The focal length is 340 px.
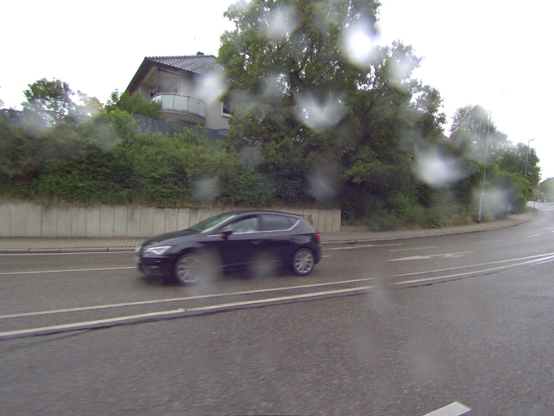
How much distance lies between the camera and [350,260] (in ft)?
33.0

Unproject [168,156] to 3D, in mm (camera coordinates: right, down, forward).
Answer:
(-4650, -2097, 14502)

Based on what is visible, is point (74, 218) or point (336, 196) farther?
point (336, 196)

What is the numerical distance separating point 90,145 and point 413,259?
39.6ft

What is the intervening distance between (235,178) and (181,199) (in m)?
2.61

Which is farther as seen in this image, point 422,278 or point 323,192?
point 323,192

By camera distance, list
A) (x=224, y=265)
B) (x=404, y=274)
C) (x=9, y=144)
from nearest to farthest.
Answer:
(x=224, y=265), (x=404, y=274), (x=9, y=144)

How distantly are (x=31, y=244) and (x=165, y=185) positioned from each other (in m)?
5.17

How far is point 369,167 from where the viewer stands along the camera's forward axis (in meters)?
17.2

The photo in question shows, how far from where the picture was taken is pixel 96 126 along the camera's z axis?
13790 millimetres

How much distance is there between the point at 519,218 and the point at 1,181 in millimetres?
38544

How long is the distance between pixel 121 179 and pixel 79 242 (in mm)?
2812

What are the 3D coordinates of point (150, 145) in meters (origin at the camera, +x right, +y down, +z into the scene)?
(-5.70, -2.70, 15.27)

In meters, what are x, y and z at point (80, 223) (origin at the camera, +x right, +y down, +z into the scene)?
(-7.66, 0.58, 13.14)

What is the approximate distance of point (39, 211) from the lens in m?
12.6

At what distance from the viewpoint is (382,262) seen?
9.78 m

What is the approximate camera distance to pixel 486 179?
29695 mm

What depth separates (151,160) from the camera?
47.7 feet

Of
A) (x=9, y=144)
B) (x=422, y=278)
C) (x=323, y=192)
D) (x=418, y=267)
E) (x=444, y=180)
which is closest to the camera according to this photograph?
(x=422, y=278)

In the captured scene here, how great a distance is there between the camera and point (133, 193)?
46.3ft

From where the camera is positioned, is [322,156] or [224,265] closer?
[224,265]

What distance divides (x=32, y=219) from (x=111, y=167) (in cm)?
331

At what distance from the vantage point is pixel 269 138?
17289 millimetres
